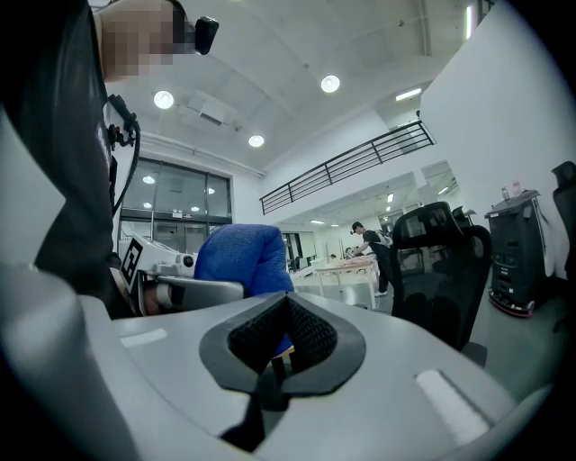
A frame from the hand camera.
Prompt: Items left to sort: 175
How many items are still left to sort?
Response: There are 175 items left to sort.

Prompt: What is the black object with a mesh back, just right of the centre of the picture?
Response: An office chair

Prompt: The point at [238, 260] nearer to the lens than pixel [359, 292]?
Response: Yes

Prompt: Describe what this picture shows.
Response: A fisheye view from a gripper shows a bright, high-ceilinged indoor workspace with chairs, a person standing close by on the left and another person leaning over a table in the background.

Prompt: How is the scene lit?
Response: It is brightly lit by ceiling lights, with dark corners around the edge of the fisheye view.

